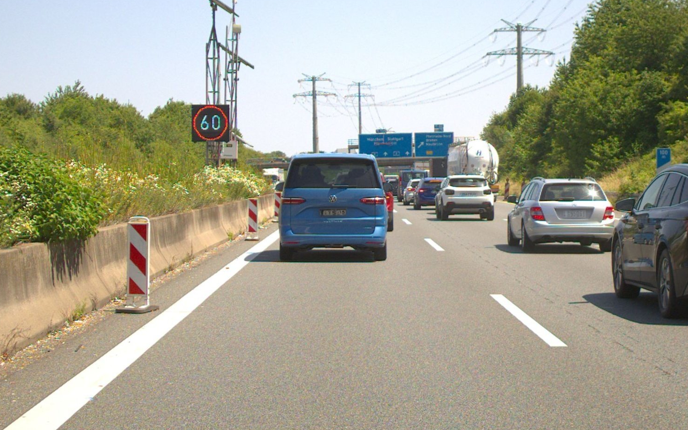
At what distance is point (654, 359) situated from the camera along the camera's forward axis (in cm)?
1308

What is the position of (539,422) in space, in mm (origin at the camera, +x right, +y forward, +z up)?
(1191, 9718, -1258)

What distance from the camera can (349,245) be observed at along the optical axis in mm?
27923

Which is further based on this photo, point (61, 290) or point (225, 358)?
point (61, 290)

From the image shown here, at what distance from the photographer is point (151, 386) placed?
11.3 meters

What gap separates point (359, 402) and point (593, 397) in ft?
5.25

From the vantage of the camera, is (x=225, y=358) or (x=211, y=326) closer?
(x=225, y=358)

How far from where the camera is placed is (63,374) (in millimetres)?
11902

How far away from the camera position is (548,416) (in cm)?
1003

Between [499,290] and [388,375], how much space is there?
8847mm

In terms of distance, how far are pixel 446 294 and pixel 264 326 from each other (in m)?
4.76

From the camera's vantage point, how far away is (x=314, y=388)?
11.2 meters

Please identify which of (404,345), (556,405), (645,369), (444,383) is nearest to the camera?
(556,405)

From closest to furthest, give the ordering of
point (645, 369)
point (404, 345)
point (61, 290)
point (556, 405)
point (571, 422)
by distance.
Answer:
point (571, 422), point (556, 405), point (645, 369), point (404, 345), point (61, 290)

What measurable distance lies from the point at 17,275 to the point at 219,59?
34479mm

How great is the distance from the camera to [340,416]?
1007cm

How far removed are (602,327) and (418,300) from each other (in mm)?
3598

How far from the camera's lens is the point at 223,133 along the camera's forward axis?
47621 millimetres

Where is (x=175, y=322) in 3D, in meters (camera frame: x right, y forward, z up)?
(-1.70, 16.12, -1.08)

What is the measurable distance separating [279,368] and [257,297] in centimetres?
678

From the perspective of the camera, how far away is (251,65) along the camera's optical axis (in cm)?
5297

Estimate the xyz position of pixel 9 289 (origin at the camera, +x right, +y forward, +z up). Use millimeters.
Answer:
(-2802, 13344, -613)

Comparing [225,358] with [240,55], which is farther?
[240,55]
